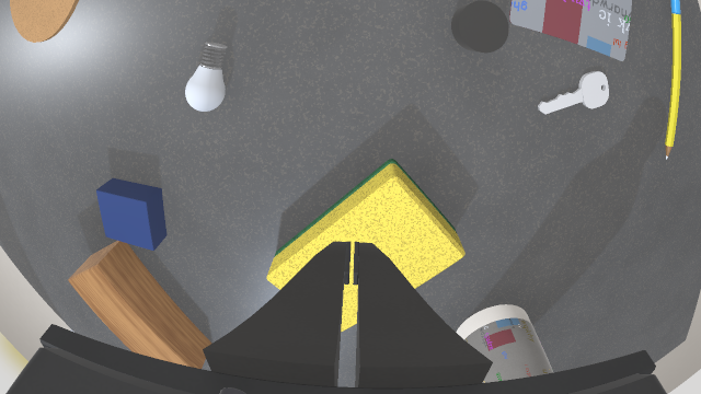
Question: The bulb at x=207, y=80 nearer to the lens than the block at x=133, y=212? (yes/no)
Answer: Yes.

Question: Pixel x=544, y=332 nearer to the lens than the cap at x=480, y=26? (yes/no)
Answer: No.

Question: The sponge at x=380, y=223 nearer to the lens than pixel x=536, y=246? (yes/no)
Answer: Yes.

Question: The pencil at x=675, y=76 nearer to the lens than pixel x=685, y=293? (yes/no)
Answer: Yes.

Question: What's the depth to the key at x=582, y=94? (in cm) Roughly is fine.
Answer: 15

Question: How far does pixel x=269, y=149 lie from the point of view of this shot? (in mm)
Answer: 181

